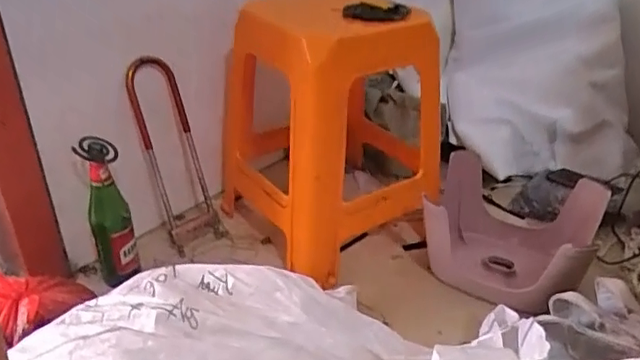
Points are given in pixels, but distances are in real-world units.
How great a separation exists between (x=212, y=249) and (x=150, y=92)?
0.325m

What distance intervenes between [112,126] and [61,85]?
0.110 m

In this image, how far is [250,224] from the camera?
1111mm

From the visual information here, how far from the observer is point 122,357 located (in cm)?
64.7

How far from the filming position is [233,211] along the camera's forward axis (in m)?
1.125

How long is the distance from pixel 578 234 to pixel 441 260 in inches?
11.39

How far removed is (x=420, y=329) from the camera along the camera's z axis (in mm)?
1043

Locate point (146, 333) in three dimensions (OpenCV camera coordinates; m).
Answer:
(-0.211, 0.187, 0.686)

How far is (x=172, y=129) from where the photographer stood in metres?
1.019

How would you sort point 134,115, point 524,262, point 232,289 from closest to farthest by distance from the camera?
point 232,289 → point 134,115 → point 524,262

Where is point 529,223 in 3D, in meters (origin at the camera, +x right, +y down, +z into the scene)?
(0.445, 0.091, 1.195)

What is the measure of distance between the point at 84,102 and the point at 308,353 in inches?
21.73

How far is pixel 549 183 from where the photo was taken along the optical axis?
4.176ft

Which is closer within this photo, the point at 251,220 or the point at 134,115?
the point at 134,115

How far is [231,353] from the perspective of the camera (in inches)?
27.01

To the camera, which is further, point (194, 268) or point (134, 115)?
point (134, 115)

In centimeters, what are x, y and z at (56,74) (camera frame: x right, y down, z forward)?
(-42.5, -16.9, 90.9)

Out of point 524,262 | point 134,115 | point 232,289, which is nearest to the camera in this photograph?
point 232,289

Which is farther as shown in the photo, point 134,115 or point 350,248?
point 350,248

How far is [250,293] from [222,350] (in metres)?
0.100

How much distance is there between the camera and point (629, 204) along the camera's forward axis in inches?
48.84

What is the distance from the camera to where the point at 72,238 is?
3.198ft

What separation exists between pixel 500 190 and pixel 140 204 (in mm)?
798
